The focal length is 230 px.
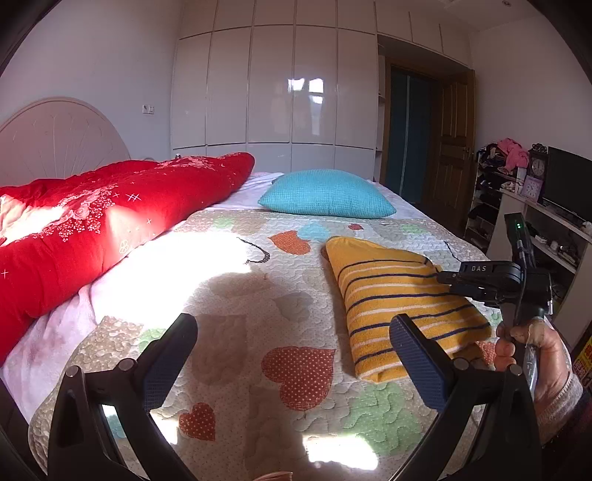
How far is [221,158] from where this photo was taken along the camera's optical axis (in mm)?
1176

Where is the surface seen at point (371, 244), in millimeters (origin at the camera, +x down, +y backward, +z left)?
(-6, -460, -163)

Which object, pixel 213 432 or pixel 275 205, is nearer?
pixel 213 432

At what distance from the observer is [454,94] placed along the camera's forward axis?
1.86 m

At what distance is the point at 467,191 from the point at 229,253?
2650 millimetres

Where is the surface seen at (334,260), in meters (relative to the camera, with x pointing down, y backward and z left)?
(0.023, -0.405, -0.073)

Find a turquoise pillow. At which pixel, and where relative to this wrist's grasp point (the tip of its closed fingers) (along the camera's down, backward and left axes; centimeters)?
[326, 194], offset (-19.6, -54.9, -9.9)

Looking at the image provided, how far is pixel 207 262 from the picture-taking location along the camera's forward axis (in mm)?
456

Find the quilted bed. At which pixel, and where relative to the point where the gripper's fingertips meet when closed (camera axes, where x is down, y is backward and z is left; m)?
[229,296], offset (0.047, -0.236, 0.107)

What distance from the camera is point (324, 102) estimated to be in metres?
1.83

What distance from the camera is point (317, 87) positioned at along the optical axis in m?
1.76

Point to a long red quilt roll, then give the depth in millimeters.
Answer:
(104, 229), 364 millimeters

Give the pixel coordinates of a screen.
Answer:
[572, 182]

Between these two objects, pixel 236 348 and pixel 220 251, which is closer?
pixel 236 348

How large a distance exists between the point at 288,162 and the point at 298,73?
93.0 centimetres

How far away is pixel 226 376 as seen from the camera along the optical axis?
227mm

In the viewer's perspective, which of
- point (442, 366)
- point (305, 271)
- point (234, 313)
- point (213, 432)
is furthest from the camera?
point (305, 271)

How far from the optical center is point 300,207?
2.257ft

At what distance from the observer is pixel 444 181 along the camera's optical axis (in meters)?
2.42

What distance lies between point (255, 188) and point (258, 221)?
58.0cm

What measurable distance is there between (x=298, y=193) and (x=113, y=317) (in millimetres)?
584
